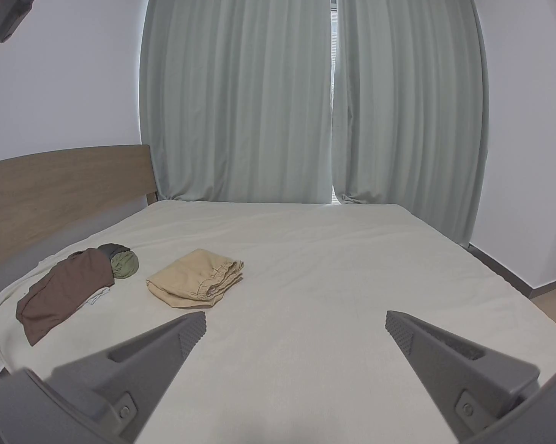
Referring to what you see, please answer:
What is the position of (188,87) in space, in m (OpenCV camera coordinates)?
(-0.686, -0.986, 1.223)

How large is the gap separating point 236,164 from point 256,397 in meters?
1.383

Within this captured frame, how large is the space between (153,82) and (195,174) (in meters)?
0.837

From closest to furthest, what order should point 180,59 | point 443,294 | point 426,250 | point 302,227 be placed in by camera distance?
1. point 443,294
2. point 426,250
3. point 302,227
4. point 180,59

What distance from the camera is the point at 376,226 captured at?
0.966 metres

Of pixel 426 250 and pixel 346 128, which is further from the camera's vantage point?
pixel 346 128

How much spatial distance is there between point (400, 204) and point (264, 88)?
1334 mm

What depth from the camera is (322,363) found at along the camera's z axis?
325mm

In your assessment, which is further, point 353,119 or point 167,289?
point 353,119

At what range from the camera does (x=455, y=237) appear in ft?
4.364

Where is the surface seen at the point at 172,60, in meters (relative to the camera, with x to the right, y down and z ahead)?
(-0.838, -1.221, 1.146)

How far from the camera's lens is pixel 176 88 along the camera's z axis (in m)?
1.243

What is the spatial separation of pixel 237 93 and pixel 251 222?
915 millimetres

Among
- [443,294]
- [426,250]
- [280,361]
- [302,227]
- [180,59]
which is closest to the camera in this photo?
[280,361]

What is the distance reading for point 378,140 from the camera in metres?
1.205

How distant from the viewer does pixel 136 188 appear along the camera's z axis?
1.302m

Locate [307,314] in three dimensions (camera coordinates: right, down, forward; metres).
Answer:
(0.069, 0.225, 0.448)

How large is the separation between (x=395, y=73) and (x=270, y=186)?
48.59 inches

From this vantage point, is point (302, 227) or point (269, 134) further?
point (269, 134)

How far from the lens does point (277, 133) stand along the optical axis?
131.8 centimetres

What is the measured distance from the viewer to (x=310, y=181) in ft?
4.614

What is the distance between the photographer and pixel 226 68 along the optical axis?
3.849 ft

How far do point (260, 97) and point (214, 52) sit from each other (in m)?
0.517
